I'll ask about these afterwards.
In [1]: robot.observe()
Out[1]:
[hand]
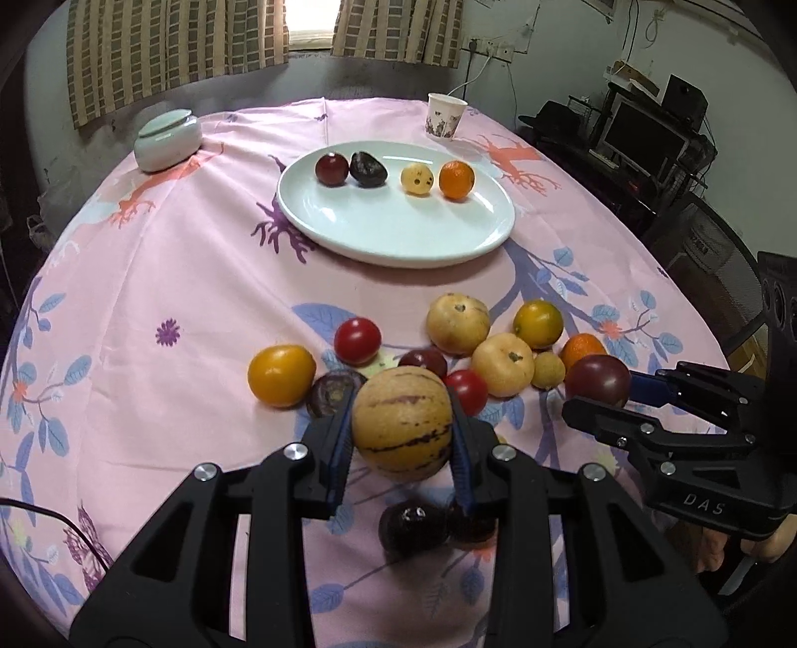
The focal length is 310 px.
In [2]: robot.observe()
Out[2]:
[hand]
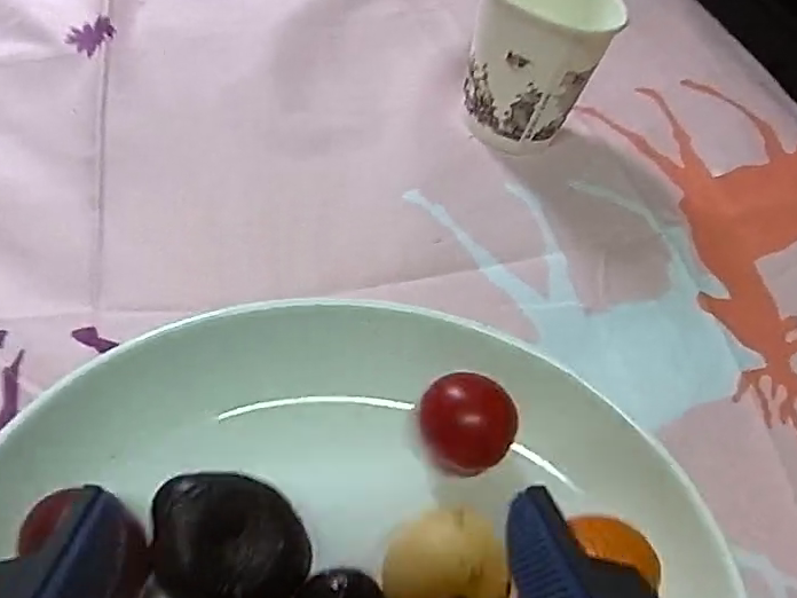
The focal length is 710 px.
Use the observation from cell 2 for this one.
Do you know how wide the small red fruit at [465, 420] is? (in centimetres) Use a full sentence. In reality, the small red fruit at [465, 420] is 3.2 cm wide.
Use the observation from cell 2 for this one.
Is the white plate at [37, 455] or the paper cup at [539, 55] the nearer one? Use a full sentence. Comparing how far the white plate at [37, 455] and the paper cup at [539, 55] are from the camera, the nearer is the white plate.
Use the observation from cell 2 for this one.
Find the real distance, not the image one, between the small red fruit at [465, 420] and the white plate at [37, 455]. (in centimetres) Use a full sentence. Taking depth into account, the small red fruit at [465, 420] and the white plate at [37, 455] are 13.1 cm apart.
